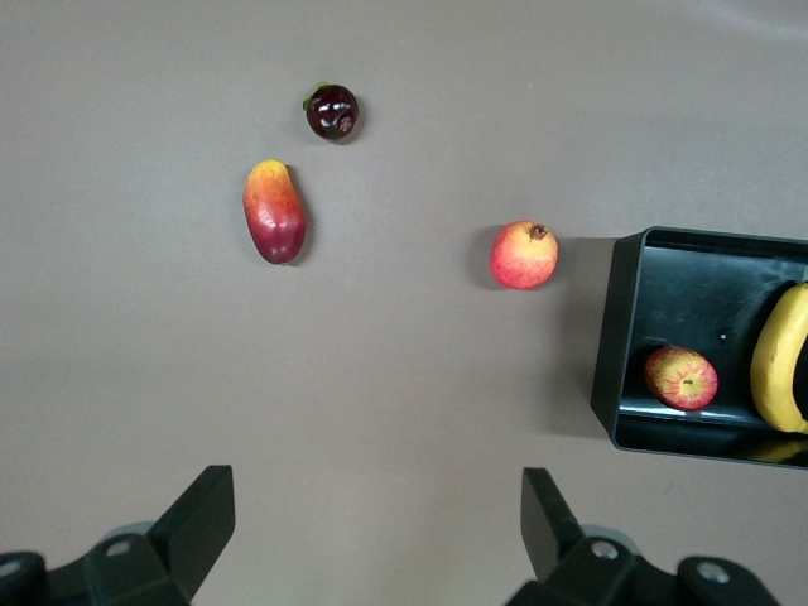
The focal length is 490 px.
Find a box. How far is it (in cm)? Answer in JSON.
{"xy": [700, 291], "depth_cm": 60.6}
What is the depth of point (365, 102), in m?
0.59
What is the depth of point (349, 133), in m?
0.57
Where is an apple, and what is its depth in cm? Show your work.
Position in the image: (523, 261)
Opposite edges: (523, 221), (523, 289)
Size in pixels = 289 - 221 = 68 px
True size ≈ 7.6 cm
Depth = focal length × true size / size in pixels = 490 × 7.6 / 68 = 54.8 cm
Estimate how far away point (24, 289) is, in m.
0.64
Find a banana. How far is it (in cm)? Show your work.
Position in the image: (784, 333)
Opposite edges: (778, 301), (778, 429)
Size in pixels = 429 - 301 = 128 px
True size ≈ 15.8 cm
Depth = focal length × true size / size in pixels = 490 × 15.8 / 128 = 60.5 cm
